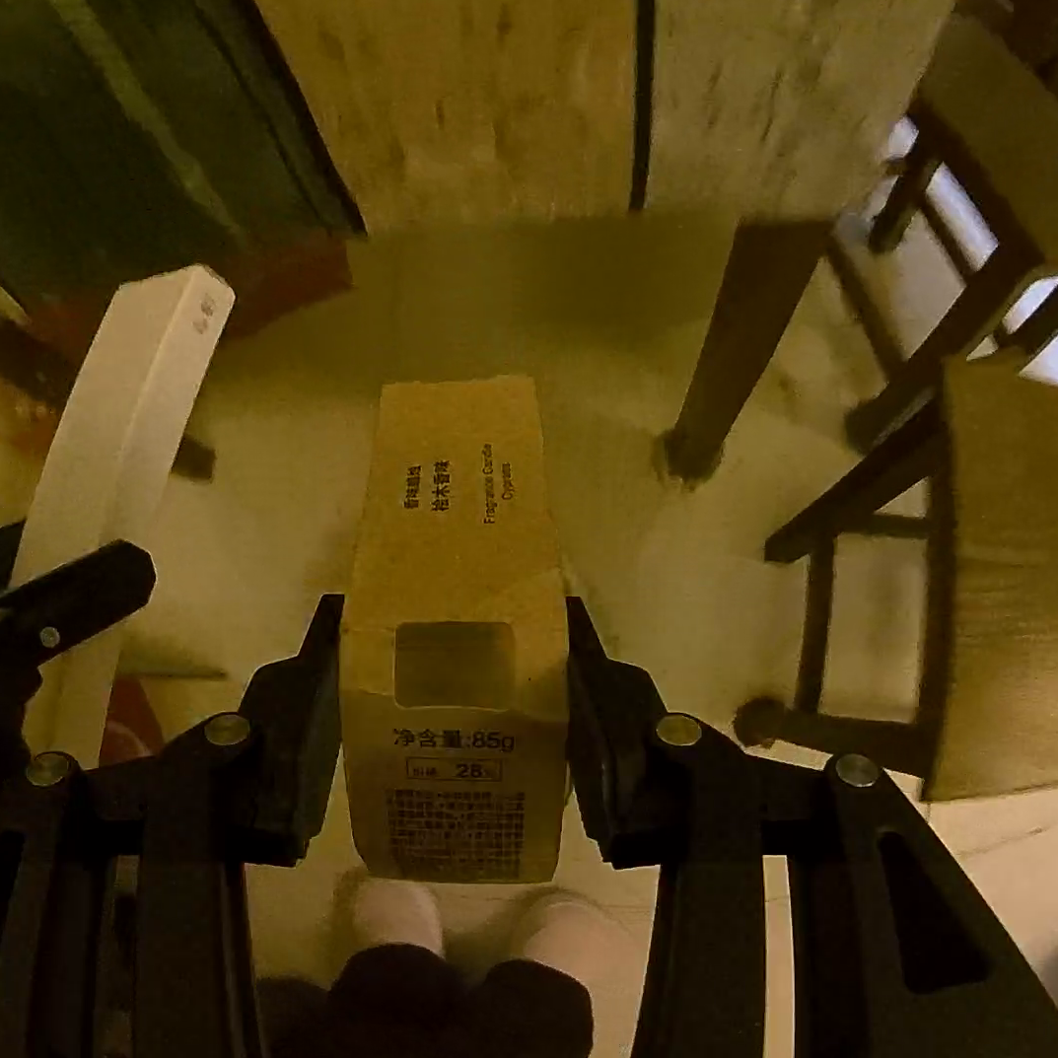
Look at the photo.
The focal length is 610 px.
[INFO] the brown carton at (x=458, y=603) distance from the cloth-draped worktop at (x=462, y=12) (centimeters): 18.4
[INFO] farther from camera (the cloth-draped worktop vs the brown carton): cloth-draped worktop
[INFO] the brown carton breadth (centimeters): 4.0
